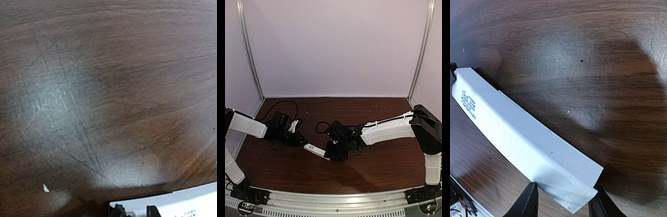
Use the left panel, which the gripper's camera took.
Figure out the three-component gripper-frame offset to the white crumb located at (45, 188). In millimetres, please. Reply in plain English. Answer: 46 mm to the left, 12 mm up and 3 mm forward.
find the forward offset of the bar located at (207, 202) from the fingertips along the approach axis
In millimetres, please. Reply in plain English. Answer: 24 mm.
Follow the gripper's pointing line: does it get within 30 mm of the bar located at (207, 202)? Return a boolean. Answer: False
